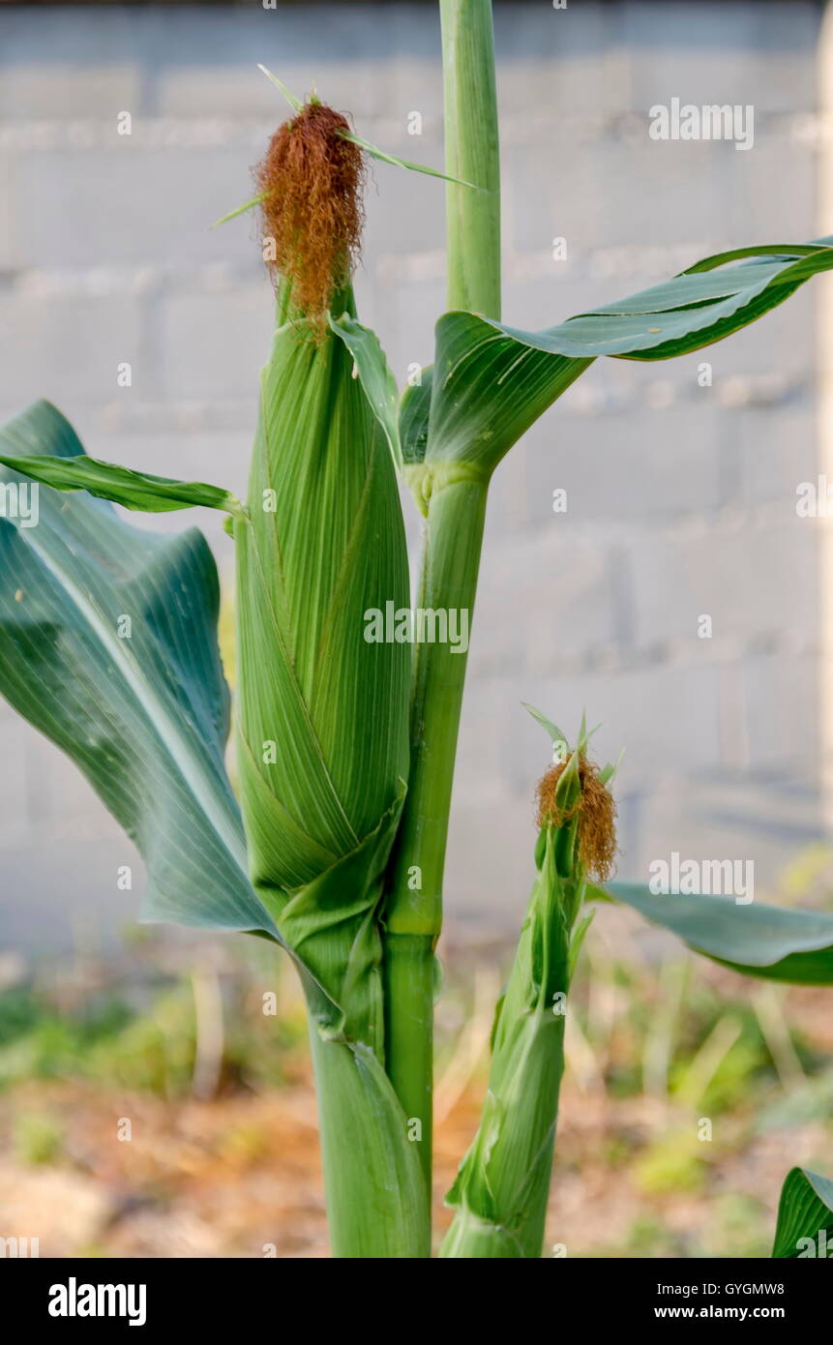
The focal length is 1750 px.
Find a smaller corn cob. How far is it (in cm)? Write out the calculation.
Pixel: (533, 1024)
Edges: (489, 1258), (581, 725)
Size in the image = sqrt((581 - 489)^2 + (1258 - 725)^2) = 541 px
Real size ≈ 18.7 cm
Depth = focal length * real size / size in the image = 1750 * 18.7 / 541 = 60.5 cm
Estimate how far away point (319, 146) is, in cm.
56.0
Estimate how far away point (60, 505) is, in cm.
73.4
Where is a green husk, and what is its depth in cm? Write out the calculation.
Pixel: (329, 752)
Edges: (302, 321), (362, 1250)
Size in the image = sqrt((362 - 302)^2 + (1250 - 321)^2) = 931 px
Real size ≈ 29.9 cm
Depth = focal length * real size / size in the image = 1750 * 29.9 / 931 = 56.2 cm
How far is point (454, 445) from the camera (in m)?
0.58
